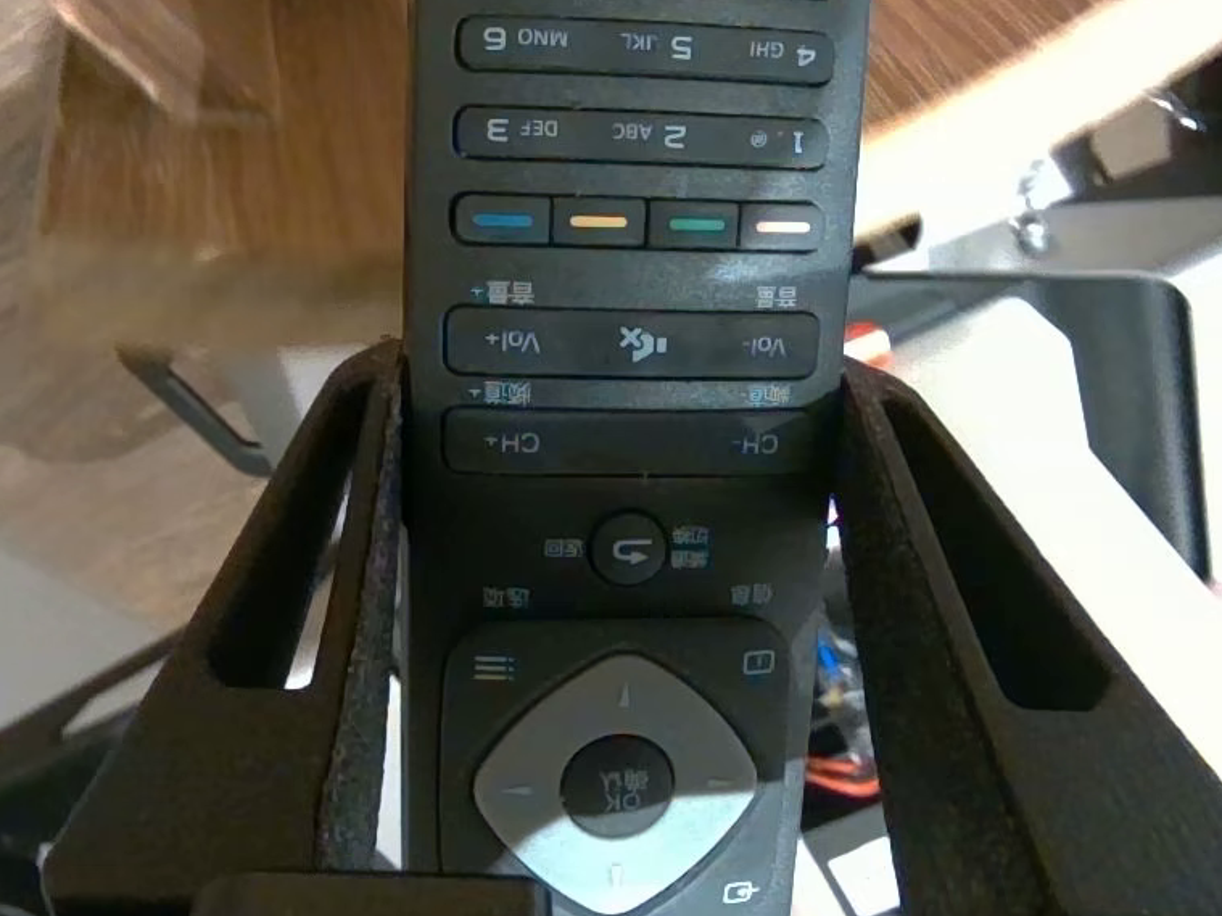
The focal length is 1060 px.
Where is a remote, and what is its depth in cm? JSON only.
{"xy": [633, 145], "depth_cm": 10.3}
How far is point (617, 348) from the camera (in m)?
0.105
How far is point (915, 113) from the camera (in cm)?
17.0
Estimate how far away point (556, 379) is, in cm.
10.5
